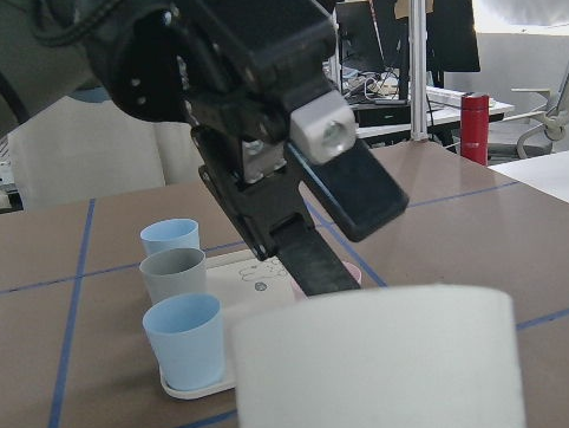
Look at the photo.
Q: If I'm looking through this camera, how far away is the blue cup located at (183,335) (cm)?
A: 50.9
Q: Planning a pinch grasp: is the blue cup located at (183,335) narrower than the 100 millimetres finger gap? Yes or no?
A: Yes.
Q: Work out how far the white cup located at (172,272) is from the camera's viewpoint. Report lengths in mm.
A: 680
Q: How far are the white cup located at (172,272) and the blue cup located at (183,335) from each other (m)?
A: 0.189
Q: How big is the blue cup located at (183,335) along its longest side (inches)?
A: 3.8
